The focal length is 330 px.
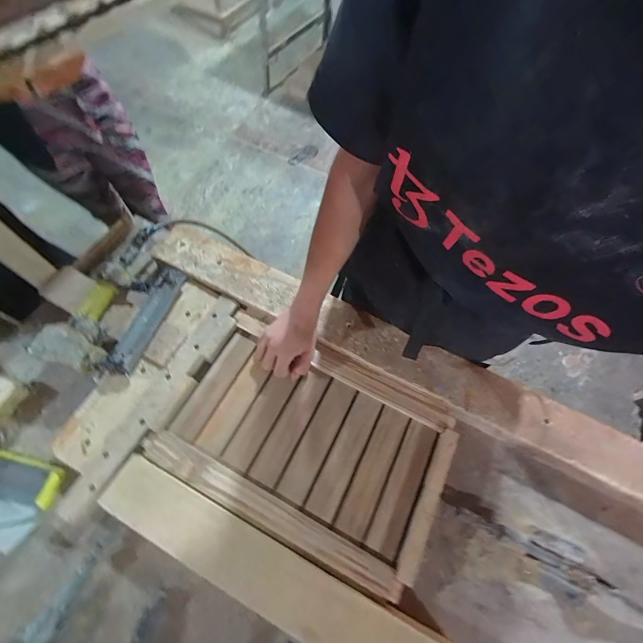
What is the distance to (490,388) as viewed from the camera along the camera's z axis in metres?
0.58

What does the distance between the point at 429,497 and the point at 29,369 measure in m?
0.74

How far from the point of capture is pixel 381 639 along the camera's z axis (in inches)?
16.87

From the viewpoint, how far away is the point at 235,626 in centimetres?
46.6

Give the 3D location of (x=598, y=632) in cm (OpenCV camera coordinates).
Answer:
(41.2, 46.2, 48.8)

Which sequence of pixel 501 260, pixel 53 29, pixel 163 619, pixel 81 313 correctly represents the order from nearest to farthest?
pixel 501 260
pixel 53 29
pixel 163 619
pixel 81 313

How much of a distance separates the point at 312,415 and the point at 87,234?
1.98 meters

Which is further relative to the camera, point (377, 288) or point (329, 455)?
point (329, 455)

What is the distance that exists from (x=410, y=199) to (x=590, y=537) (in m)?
0.65

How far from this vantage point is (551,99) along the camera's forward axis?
0.17m

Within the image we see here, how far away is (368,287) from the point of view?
0.52m

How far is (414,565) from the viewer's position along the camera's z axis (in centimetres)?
47.4

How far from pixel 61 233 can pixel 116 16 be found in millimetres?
1665

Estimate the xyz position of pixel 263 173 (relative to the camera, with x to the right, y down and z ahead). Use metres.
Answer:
(-0.342, -0.876, 1.929)

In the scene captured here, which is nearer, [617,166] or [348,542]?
[617,166]

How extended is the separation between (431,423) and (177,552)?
1.412ft

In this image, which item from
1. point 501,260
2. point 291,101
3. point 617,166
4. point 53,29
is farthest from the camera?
point 291,101

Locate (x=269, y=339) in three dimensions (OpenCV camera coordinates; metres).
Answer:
(-0.090, 0.031, 0.564)

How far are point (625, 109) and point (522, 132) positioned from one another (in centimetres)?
4.5

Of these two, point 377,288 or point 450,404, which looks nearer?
point 377,288

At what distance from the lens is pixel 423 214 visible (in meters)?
0.30

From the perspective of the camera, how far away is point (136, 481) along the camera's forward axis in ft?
1.64

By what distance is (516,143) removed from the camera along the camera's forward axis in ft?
0.62
